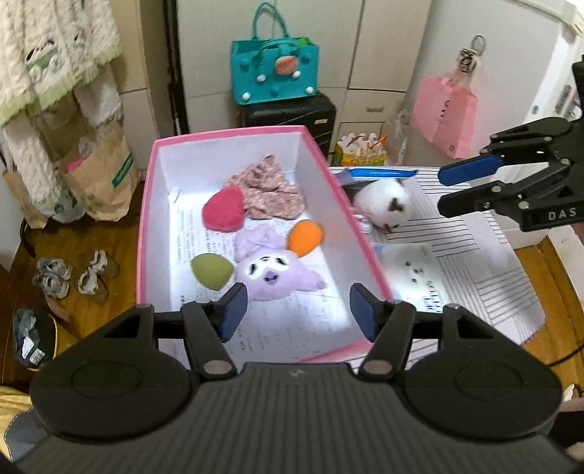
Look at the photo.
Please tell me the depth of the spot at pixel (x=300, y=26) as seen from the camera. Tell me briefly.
Roughly 84.1 centimeters.

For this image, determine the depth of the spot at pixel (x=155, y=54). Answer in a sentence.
Its depth is about 90.6 centimeters.

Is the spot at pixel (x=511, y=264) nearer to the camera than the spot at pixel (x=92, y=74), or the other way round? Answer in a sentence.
The nearer one is the spot at pixel (x=511, y=264).

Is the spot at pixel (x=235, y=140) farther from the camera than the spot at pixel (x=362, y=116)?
no

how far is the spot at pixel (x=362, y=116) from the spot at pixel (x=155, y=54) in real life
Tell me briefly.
About 104.2 centimeters, straight-line.

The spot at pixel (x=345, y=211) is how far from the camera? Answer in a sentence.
It's 28.3 centimeters away.

